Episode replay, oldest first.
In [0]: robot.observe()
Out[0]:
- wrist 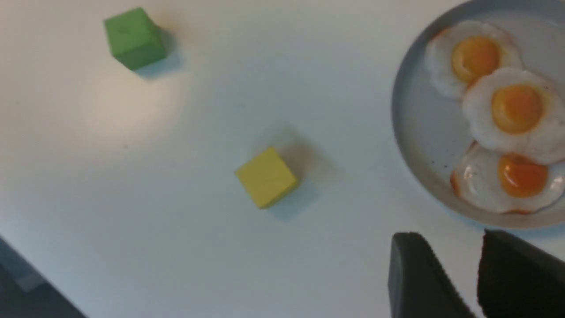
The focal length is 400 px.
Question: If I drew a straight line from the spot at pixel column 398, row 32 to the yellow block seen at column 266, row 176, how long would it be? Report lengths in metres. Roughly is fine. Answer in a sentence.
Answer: The segment joining the spot at pixel column 398, row 32 and the yellow block seen at column 266, row 176 has a length of 0.18 meters.

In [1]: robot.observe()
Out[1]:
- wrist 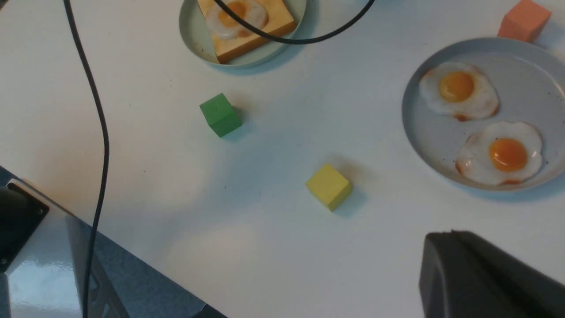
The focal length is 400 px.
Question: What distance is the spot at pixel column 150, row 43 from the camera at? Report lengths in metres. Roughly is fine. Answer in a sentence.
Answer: Relative to the camera, the spot at pixel column 150, row 43 sits at a depth of 0.61 meters.

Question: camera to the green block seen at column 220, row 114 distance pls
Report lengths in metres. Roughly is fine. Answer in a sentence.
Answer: The estimated depth of the green block seen at column 220, row 114 from the camera is 0.48 meters.

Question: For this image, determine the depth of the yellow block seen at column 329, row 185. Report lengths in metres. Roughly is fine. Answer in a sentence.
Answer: The depth of the yellow block seen at column 329, row 185 is 0.43 meters.

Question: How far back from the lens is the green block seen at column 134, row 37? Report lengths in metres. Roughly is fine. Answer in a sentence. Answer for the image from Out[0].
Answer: The z-distance from the camera to the green block seen at column 134, row 37 is 0.33 meters.

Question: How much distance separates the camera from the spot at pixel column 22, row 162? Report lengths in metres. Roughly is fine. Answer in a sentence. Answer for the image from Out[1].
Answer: The estimated depth of the spot at pixel column 22, row 162 from the camera is 0.58 meters.

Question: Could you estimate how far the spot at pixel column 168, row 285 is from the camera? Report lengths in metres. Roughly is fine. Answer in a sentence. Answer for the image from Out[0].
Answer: The image puts the spot at pixel column 168, row 285 at a depth of 0.33 meters.

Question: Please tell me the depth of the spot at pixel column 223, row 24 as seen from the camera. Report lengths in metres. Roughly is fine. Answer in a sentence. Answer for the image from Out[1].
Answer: The scene depth at the spot at pixel column 223, row 24 is 0.54 meters.

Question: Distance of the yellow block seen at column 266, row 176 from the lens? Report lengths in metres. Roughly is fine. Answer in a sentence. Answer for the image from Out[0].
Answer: The estimated depth of the yellow block seen at column 266, row 176 from the camera is 0.30 meters.

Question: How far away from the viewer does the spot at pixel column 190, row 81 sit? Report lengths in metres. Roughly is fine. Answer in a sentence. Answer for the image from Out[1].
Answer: The spot at pixel column 190, row 81 lies at roughly 0.57 meters from the camera.

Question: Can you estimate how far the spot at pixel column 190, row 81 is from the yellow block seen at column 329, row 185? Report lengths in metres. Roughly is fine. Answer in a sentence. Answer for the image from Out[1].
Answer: The real-world distance between the yellow block seen at column 329, row 185 and the spot at pixel column 190, row 81 is approximately 0.27 meters.

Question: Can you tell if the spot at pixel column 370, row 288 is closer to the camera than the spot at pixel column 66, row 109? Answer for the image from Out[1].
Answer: yep

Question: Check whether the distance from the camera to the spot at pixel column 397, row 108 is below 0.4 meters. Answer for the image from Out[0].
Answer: yep

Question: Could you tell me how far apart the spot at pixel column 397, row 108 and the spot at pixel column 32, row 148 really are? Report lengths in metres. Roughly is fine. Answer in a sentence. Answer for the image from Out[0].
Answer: Measured point to point, the spot at pixel column 397, row 108 and the spot at pixel column 32, row 148 are 0.32 meters apart.

